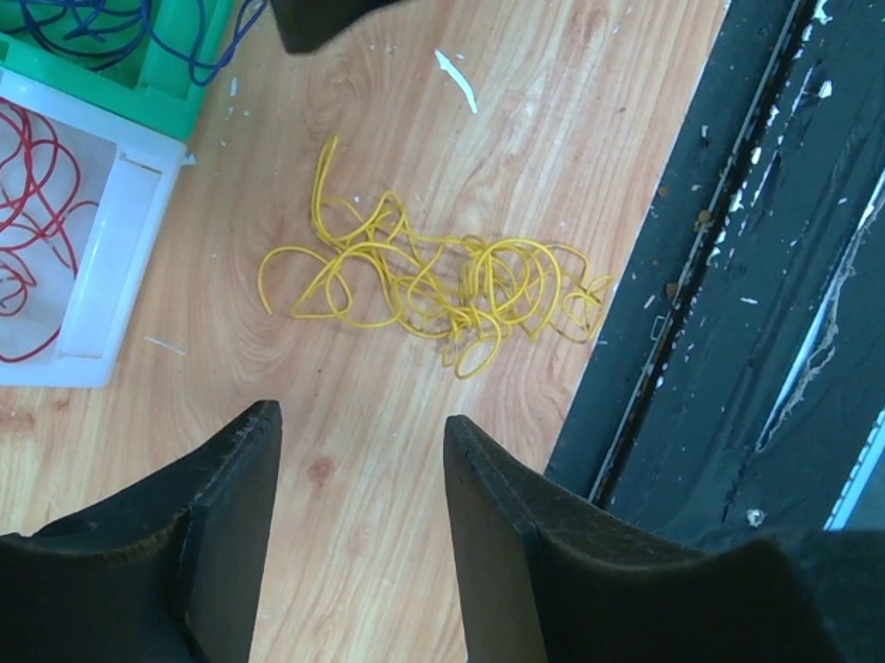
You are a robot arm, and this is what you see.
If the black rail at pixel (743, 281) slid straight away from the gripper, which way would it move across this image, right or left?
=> right
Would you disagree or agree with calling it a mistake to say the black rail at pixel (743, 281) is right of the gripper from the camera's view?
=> disagree
